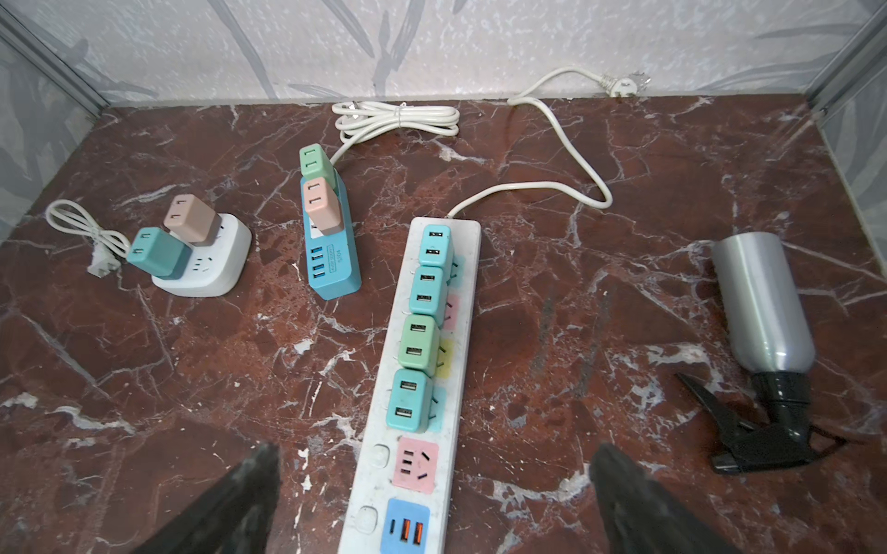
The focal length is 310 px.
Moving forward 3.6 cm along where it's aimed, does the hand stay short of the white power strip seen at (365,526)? yep
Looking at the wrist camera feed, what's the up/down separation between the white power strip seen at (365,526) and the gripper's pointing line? 18.4 cm down
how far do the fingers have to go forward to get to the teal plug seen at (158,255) 25.8 cm
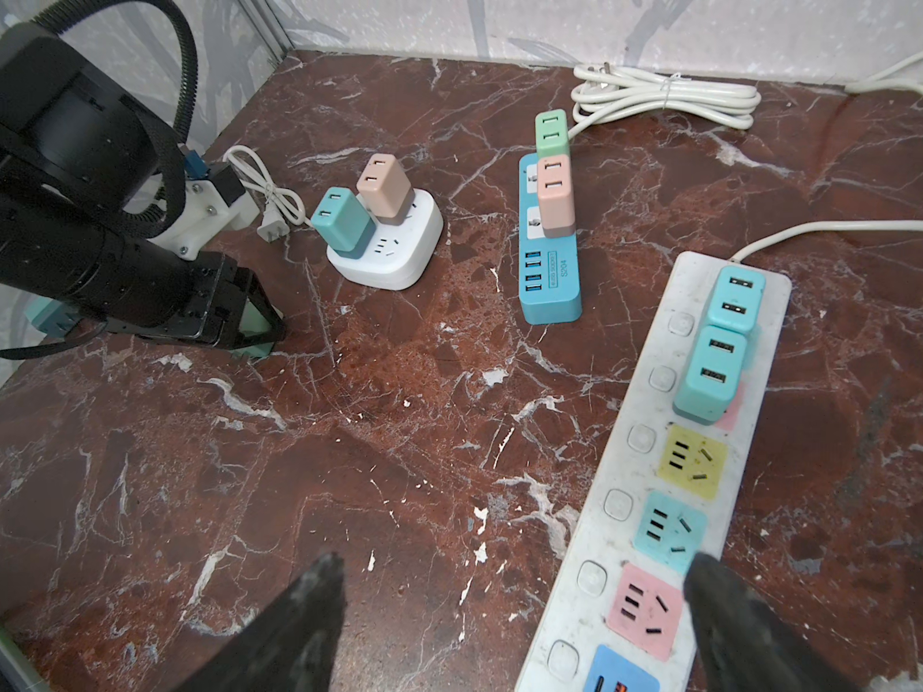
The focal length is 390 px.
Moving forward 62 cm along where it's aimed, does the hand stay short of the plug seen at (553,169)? nope
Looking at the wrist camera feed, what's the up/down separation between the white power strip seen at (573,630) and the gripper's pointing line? 14.5 cm down
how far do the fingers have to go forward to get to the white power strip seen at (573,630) 6.8 cm
